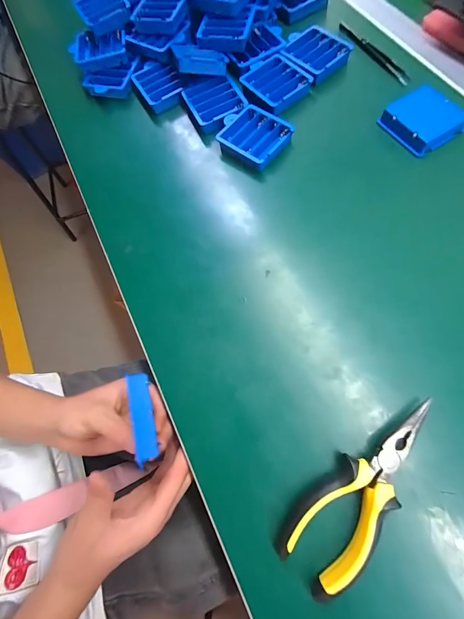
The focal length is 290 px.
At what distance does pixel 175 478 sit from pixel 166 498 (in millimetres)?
16

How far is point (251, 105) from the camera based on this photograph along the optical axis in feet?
1.097

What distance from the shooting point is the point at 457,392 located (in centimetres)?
39.6

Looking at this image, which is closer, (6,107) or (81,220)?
(6,107)

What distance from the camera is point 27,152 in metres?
1.331

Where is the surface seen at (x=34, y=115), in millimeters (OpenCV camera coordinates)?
(-575, -565, 834)

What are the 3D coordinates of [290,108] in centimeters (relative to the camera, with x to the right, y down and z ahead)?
(7.0, -24.1, 34.3)

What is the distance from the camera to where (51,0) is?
569mm

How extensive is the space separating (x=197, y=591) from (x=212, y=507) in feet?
0.661

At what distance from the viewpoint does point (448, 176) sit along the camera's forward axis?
376 millimetres

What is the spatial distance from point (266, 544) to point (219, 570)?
192 millimetres

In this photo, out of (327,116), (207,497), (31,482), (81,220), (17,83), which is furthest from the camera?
(81,220)

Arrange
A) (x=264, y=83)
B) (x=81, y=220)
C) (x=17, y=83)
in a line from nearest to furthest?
1. (x=264, y=83)
2. (x=17, y=83)
3. (x=81, y=220)

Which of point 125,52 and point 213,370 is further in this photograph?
point 125,52

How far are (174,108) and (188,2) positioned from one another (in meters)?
0.127

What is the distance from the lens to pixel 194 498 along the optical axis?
0.389 metres

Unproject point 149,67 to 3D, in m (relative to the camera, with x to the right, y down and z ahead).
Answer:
(-0.110, -0.322, 0.380)

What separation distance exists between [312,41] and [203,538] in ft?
2.074

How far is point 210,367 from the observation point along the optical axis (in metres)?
0.265

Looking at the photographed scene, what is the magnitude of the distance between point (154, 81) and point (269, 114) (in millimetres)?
169

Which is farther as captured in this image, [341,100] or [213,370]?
[341,100]

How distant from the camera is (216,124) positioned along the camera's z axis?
0.342 metres

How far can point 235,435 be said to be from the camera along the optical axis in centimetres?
24.4
